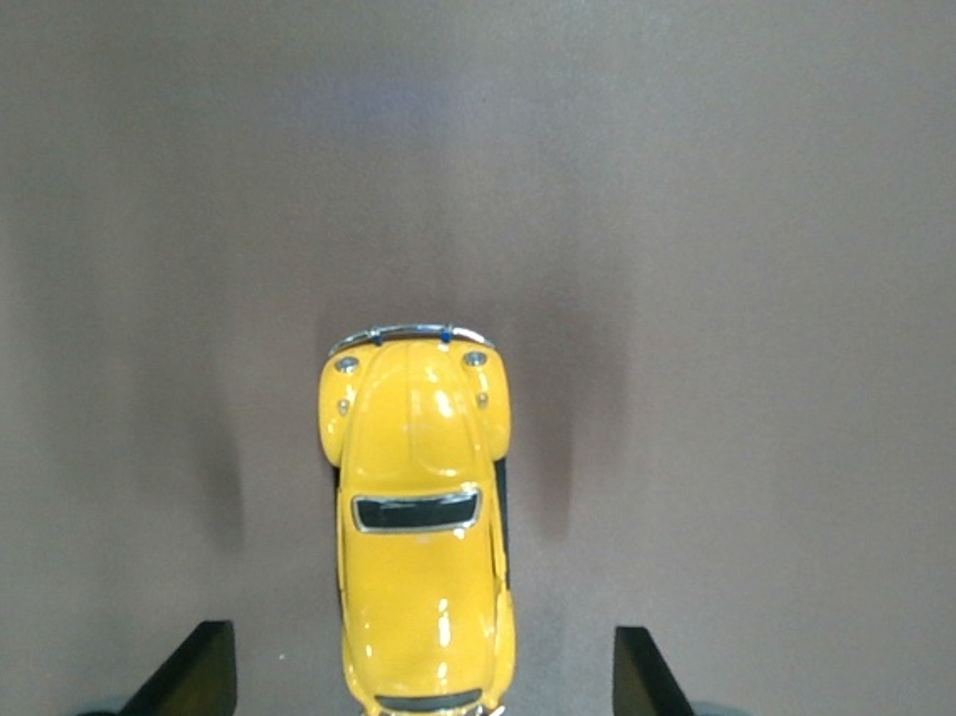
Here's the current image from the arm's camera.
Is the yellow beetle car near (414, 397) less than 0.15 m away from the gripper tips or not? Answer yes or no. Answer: yes
